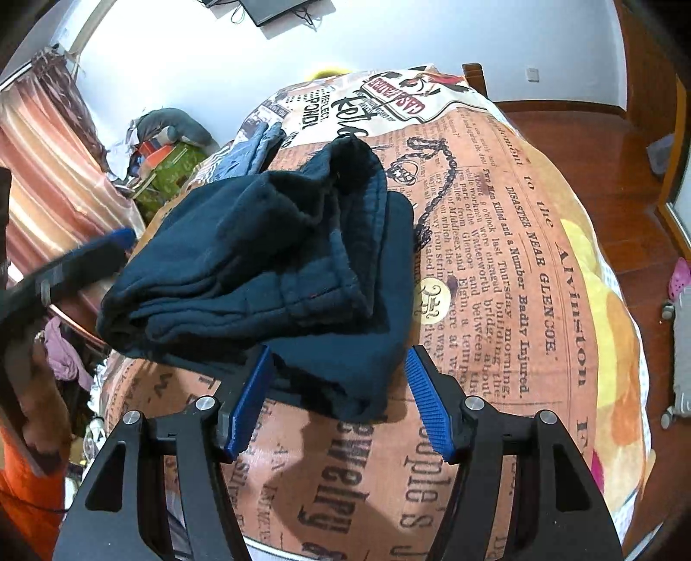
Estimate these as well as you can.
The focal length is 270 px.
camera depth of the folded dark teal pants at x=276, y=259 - 131 mm.
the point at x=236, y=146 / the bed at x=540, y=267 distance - 671 mm.
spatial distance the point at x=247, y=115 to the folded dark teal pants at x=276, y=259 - 1769 mm.
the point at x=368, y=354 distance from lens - 124 mm.
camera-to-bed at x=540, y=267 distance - 169 mm.
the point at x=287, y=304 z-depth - 123 mm.
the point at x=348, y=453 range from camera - 119 mm.
